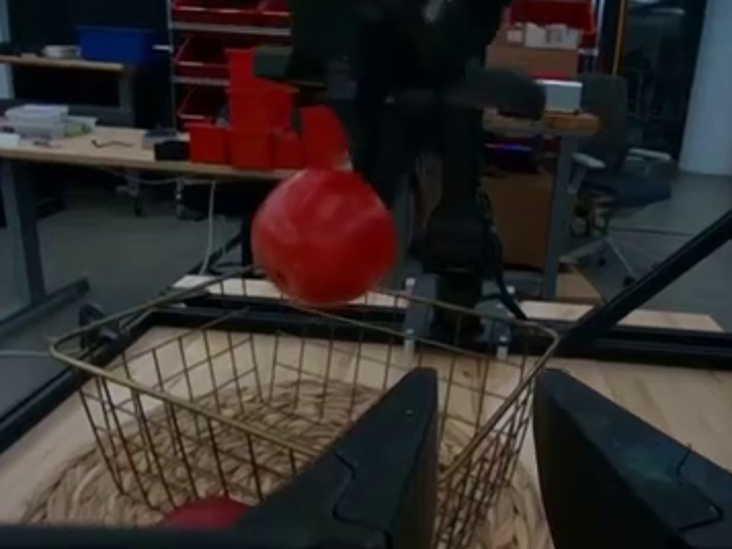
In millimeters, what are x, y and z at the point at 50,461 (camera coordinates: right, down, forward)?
(-249, 149, 550)

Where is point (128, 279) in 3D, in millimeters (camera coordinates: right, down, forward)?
(-1111, 26, 3261)

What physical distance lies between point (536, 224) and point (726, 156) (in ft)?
10.586

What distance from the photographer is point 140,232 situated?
158.37 inches

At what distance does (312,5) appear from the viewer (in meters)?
0.364

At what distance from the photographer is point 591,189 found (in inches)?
131.43

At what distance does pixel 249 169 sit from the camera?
2.235 meters

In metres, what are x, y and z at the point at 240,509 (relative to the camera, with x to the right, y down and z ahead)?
(-0.068, 0.129, 0.371)

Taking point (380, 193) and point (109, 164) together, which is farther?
point (109, 164)

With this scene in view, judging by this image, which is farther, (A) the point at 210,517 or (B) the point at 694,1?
(B) the point at 694,1

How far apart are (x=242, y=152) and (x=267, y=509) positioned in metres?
2.240

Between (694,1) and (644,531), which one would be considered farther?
(694,1)

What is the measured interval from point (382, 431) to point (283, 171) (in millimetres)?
2186

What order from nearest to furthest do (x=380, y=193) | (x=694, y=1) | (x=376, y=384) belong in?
(x=380, y=193) → (x=376, y=384) → (x=694, y=1)

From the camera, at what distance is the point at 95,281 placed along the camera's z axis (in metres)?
3.249

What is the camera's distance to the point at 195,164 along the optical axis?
2272 millimetres

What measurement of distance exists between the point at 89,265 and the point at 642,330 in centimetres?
315.2

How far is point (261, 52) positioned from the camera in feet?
1.416

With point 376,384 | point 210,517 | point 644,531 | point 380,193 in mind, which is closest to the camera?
point 644,531

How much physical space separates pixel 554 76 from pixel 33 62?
2.840 meters

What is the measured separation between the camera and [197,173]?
2249 millimetres

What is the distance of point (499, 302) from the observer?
810 mm

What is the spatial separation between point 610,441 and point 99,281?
341.7cm
